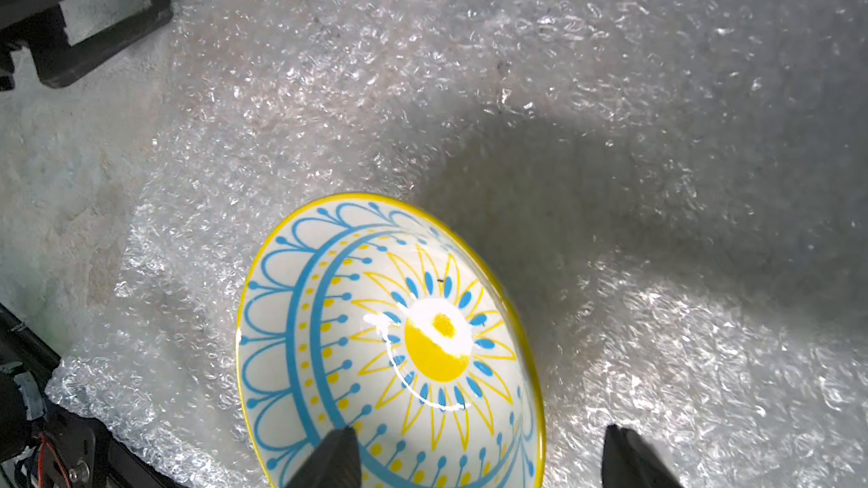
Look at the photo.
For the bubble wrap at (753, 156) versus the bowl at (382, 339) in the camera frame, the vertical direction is up.
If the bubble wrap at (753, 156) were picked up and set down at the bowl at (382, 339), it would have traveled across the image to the left.
